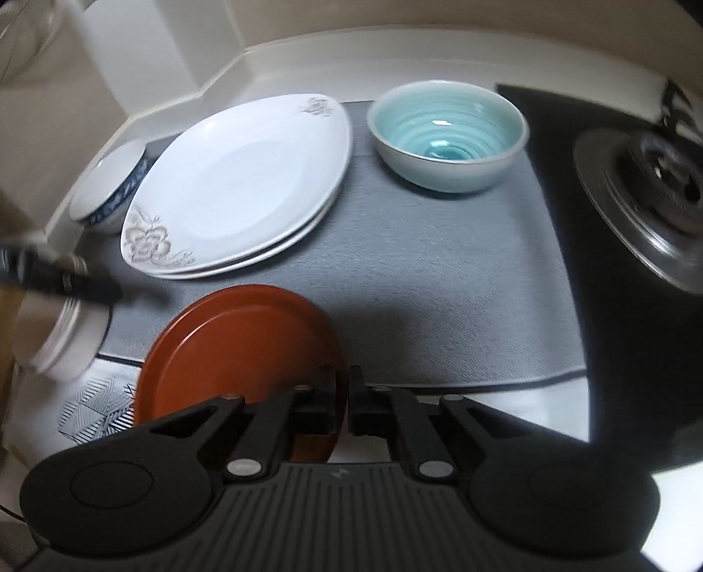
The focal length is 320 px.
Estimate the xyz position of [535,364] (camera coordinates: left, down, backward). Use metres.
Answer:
(-0.114, 0.039, -0.164)

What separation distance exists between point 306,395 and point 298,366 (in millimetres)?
69

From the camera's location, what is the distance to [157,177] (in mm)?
287

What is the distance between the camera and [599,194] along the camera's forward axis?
0.680 feet

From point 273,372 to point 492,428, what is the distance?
0.123 metres

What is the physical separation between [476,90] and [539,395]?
0.246 meters

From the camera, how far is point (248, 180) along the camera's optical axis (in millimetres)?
278

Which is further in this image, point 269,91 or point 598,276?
point 269,91

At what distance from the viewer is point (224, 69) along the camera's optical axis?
0.374 meters

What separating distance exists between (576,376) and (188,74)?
501mm

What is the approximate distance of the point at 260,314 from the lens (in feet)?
0.603

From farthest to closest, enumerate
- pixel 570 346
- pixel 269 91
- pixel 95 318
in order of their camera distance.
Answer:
pixel 269 91 > pixel 95 318 > pixel 570 346

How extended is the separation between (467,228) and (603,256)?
0.111m

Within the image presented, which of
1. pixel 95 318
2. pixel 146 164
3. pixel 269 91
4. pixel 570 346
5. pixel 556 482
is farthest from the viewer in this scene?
pixel 269 91

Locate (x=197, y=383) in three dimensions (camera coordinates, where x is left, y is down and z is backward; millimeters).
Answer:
(84, 50, -175)

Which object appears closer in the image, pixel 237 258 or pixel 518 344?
pixel 518 344

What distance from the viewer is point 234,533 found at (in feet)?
0.127

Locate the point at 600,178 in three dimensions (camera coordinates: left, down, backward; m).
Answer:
(-0.236, -0.108, -0.213)

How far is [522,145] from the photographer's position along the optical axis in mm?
184

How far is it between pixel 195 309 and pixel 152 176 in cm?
19.6

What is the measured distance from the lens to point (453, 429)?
0.076 metres

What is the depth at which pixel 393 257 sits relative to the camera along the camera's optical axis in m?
0.218

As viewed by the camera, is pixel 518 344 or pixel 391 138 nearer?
pixel 518 344
